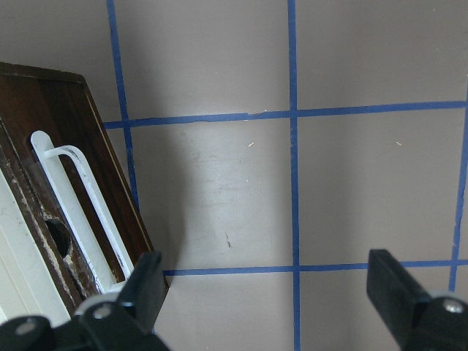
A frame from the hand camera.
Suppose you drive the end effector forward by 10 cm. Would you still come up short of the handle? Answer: Yes
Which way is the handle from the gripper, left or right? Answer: It's left for the handle.
